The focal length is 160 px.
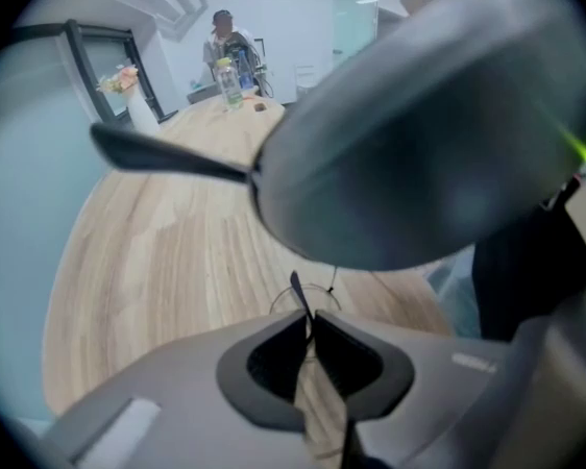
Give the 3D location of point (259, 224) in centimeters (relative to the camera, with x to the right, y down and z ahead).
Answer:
(-3.6, -1.1, 16.8)

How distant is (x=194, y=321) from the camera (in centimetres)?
11.8

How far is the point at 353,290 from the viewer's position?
0.395ft

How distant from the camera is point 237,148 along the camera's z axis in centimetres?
27.5

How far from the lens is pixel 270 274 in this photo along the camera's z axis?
0.446ft

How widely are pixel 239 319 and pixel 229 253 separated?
6.3 cm

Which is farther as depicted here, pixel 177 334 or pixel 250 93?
pixel 250 93

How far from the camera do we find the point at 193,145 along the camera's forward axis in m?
0.32

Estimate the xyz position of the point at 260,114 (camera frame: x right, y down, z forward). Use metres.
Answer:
(-0.103, -0.354, 0.396)

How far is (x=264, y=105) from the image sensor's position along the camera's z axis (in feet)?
1.49

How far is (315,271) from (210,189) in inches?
7.40

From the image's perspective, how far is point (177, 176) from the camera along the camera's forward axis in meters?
0.25

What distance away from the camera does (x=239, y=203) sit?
0.616 ft

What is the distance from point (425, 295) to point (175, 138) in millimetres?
677

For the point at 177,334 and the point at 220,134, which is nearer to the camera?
the point at 177,334

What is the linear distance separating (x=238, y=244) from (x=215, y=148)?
256mm

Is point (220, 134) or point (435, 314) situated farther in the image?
point (220, 134)

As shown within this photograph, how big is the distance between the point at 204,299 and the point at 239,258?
0.05 metres

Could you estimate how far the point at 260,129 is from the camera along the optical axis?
0.32 m

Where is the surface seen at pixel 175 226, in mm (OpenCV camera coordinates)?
(-152, -10, 181)

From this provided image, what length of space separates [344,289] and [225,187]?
0.648 feet

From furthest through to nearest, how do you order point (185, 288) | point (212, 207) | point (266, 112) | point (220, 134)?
point (266, 112)
point (220, 134)
point (212, 207)
point (185, 288)

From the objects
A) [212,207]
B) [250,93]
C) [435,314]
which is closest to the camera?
[435,314]
